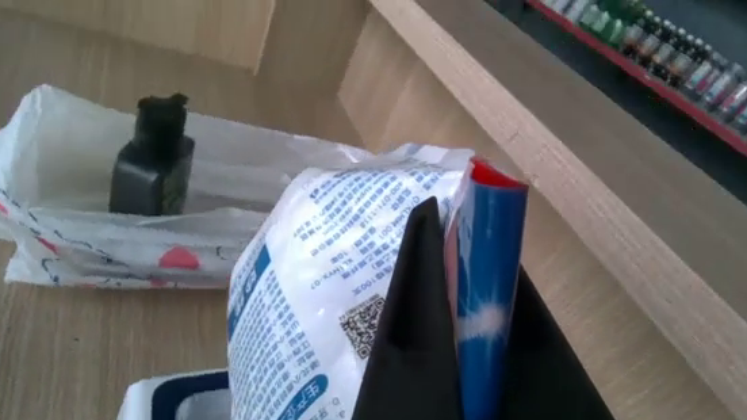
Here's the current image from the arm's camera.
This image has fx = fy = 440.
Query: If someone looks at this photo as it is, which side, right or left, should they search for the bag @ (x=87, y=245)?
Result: Left.
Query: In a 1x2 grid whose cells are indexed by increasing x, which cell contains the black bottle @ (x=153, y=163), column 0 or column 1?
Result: Column 0.
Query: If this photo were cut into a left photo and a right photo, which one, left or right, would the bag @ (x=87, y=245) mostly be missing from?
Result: Right.
